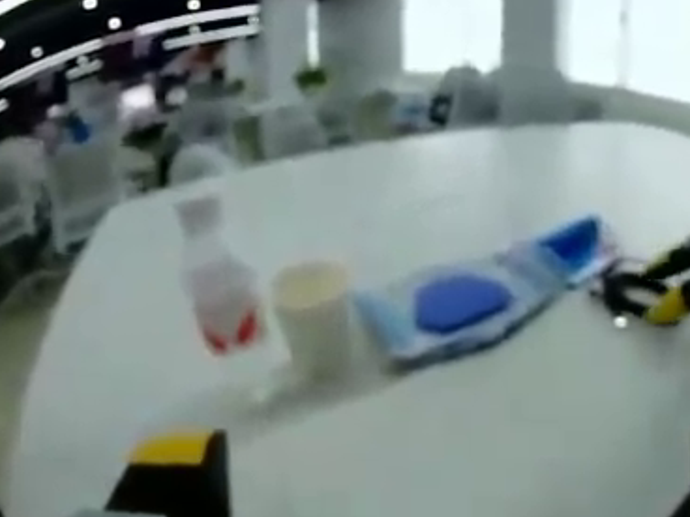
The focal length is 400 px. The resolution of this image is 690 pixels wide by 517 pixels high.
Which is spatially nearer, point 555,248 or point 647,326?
point 647,326

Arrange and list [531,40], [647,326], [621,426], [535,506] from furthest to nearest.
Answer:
[531,40]
[647,326]
[621,426]
[535,506]

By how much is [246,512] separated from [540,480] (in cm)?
20.1

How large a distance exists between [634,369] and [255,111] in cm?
313.0

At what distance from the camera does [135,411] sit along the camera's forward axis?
322mm

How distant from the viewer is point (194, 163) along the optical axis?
2.340m

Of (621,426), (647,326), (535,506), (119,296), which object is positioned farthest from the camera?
(119,296)

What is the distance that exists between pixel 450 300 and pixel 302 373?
0.549ft

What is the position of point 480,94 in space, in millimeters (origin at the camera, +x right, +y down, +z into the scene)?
(808, -1052, 2266)

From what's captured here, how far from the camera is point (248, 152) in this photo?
119.59 inches

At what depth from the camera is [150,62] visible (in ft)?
8.657

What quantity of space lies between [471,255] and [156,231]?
61.0 cm

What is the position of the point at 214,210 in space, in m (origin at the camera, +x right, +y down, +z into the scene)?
(-0.092, -0.033, 0.267)

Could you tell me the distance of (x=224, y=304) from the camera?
275mm

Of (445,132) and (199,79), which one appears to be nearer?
(445,132)

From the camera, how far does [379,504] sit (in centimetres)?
22.2

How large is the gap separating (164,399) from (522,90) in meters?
1.746

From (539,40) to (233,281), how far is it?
3.134m

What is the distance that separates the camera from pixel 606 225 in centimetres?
54.3

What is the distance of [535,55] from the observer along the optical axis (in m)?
2.543

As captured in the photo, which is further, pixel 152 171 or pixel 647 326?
pixel 152 171

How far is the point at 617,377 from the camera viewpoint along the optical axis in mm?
271

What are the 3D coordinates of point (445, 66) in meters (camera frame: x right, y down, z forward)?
(0.903, -1.939, 3.584)
